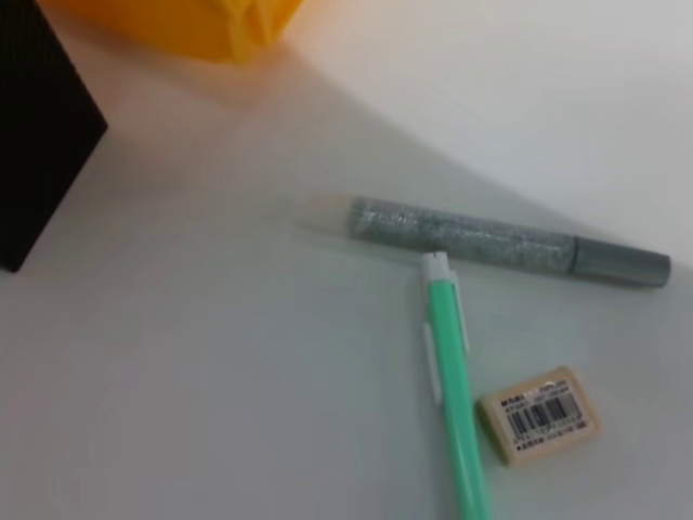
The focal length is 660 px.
From where this photo was taken, how far away is the tan eraser at [537, 417] in millimetres? Answer: 214mm
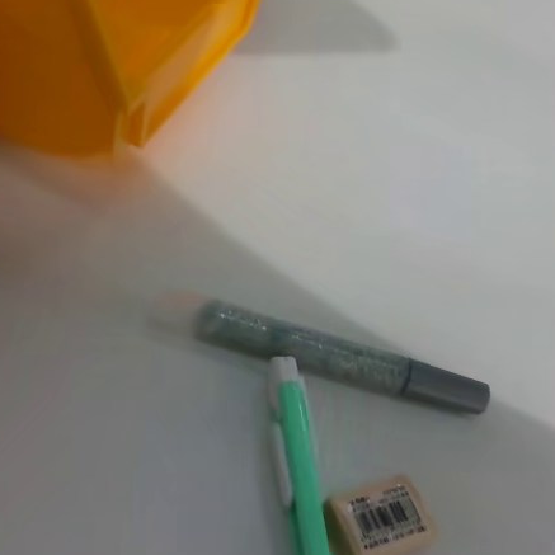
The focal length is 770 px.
From where this photo was taken, how far away is the tan eraser at [381, 522] in millimetres? Answer: 257mm
